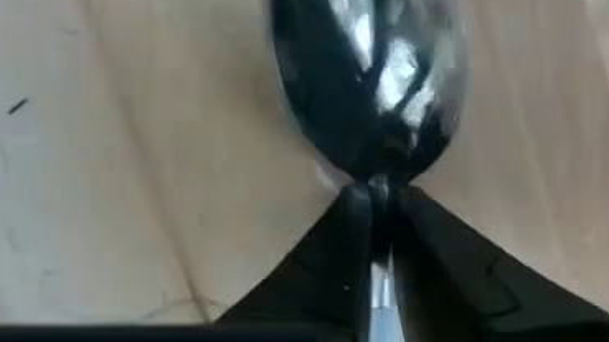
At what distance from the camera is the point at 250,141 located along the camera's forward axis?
10.5cm

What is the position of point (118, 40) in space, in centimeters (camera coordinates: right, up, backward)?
(-3.5, 2.4, -10.1)

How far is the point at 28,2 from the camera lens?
3.93 inches

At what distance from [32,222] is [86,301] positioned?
20 mm

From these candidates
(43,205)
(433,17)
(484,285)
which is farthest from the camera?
(43,205)

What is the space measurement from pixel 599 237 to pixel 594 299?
0.046 ft

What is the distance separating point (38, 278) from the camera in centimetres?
11.8

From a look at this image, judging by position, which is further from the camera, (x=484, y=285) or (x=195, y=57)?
(x=195, y=57)

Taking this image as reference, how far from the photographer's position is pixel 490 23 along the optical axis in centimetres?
9.5

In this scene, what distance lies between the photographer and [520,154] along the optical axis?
4.01 inches

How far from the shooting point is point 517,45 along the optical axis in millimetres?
96

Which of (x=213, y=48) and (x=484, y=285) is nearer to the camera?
(x=484, y=285)

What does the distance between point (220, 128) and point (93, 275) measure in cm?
4.2

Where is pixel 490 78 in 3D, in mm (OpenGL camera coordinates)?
(35, 17, -98)

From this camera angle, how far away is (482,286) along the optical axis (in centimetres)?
6.6

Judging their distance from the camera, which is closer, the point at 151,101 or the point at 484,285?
the point at 484,285

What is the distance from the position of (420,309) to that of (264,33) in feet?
0.178

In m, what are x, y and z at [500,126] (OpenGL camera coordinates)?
(0.038, 0.009, -0.101)

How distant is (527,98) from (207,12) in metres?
0.062

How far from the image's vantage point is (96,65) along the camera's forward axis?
0.337 feet

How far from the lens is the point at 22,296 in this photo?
0.119 metres

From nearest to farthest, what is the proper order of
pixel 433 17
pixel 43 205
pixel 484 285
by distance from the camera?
pixel 484 285
pixel 433 17
pixel 43 205
